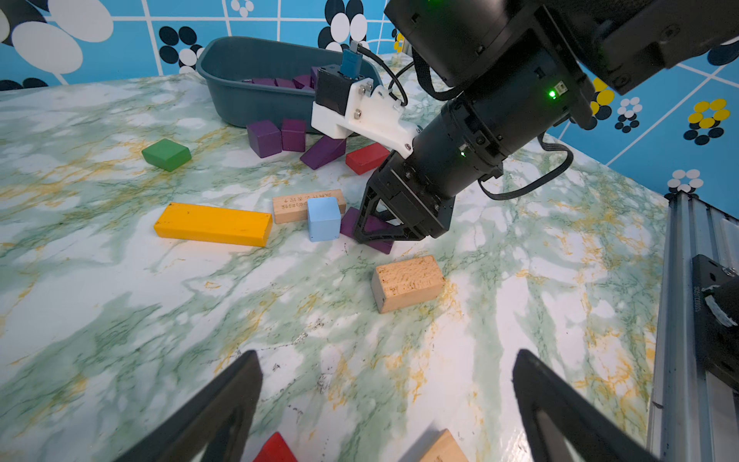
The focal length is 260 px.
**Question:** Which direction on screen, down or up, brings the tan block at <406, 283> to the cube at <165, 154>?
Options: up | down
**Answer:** up

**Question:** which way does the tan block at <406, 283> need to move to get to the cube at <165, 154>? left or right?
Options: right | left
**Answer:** left

